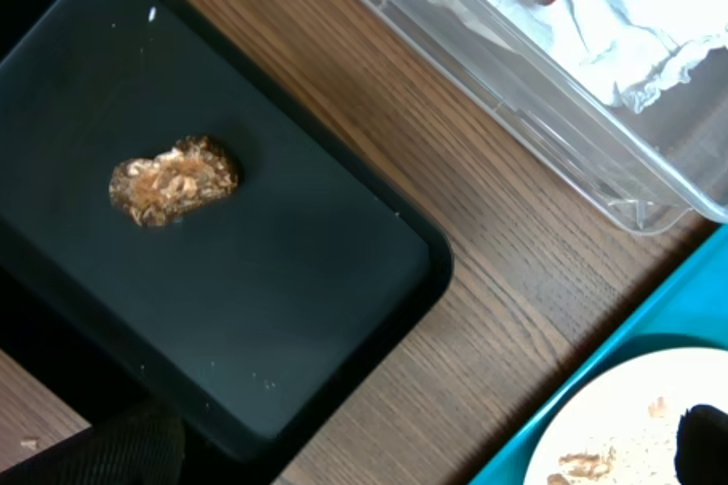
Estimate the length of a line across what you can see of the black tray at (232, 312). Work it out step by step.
Physical span ≈ 19.1 cm
Opposite edges: (5, 350), (257, 71)
Span in the image = √((257 − 5)² + (350 − 71)²) = 376 px
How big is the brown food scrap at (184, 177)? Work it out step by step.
Physical span ≈ 6.7 cm
Opposite edges: (114, 205), (230, 159)
Span in the image = √((230 − 114)² + (205 − 159)²) = 125 px
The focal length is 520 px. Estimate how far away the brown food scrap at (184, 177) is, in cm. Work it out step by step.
Distance from the camera = focal length × physical span / span in the image = 520 × 6.7 / 125 = 27.9 cm
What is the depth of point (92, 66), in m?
0.29
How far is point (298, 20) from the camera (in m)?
0.29
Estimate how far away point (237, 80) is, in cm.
29.2
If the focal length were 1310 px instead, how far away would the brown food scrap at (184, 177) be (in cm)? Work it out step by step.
Distance from the camera = focal length × physical span / span in the image = 1310 × 6.7 / 125 = 70.2 cm
